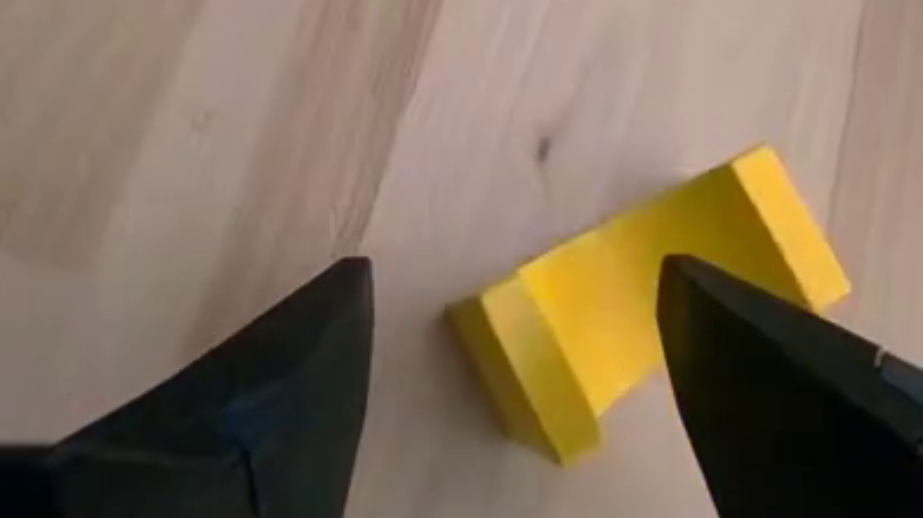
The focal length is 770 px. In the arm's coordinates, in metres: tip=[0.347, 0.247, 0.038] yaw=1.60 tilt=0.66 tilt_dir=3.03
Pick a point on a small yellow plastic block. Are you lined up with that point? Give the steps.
Small yellow plastic block: at (561, 326)
Going straight down, the gripper lands at: (498, 316)
Error right in the image ≈ 0.012 m
Error up in the image ≈ 0.000 m
Image right, in the arm's axes = (cos(yaw), sin(yaw)) = (cos(1.60), sin(1.60)) = (-0.029, 1.000)
Image up, in the arm's axes = (-sin(yaw), cos(yaw)) = (-1.000, -0.029)
Move = error right × image right + error up × image up = 0.012 × (-0.029, 1.000) + 0.000 × (-1.000, -0.029) = (0.000, 0.012) m
New position = tip + move = (0.347, 0.247) + (0.000, 0.012) = (0.347, 0.259) m
Length of the move = √(0.000² + 0.012²) = 0.012 m
Lined up (within 0.02 m)? 0.012 < 0.02, so yes
